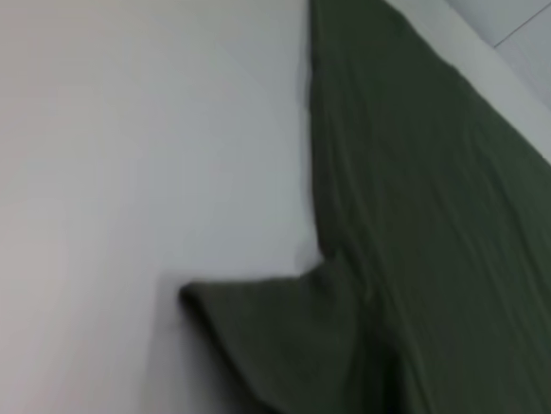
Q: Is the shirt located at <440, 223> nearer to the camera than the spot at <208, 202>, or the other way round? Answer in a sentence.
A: Between the shirt located at <440, 223> and the spot at <208, 202>, the nearer to the camera turns out to be the spot at <208, 202>.
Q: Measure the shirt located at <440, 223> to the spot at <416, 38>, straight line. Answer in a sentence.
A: Taking depth into account, the shirt located at <440, 223> and the spot at <416, 38> are 29.5 cm apart.
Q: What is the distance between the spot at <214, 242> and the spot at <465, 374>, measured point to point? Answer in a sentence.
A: distance from the spot at <214, 242> to the spot at <465, 374> is roughly 17.2 cm
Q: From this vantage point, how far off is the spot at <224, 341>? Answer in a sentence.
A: The camera sees the spot at <224, 341> at a depth of 21.4 cm.
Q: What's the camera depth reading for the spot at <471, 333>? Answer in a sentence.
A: From where the picture was taken, the spot at <471, 333> is about 35.5 cm away.
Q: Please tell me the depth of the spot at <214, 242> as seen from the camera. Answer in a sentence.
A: From the viewpoint of this photo, the spot at <214, 242> is 24.2 cm away.
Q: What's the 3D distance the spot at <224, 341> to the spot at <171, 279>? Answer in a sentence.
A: The real-world distance between the spot at <224, 341> and the spot at <171, 279> is approximately 3.0 cm.
